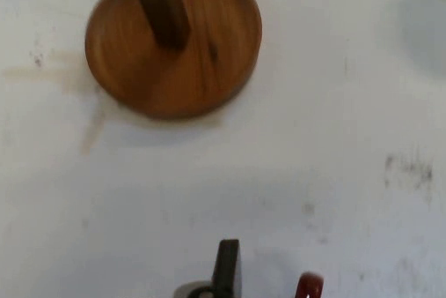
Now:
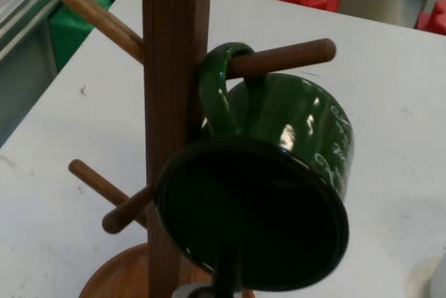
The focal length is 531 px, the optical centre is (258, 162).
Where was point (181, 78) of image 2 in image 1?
out of view
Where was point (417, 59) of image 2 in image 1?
out of view
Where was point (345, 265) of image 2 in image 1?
out of view
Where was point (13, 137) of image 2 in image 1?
out of view
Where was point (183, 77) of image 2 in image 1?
out of view
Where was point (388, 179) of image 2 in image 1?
out of view
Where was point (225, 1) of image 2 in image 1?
out of view
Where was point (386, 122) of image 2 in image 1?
out of view
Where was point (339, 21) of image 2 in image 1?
out of view
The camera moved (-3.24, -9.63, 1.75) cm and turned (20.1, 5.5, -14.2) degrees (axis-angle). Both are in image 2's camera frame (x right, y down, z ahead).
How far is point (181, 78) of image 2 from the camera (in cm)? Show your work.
In image 1: out of view, so can't triangulate
Depth by eye ≈ 23.5 cm
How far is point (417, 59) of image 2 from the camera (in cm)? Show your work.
In image 1: out of view, so can't triangulate
Depth by eye ≈ 76.7 cm
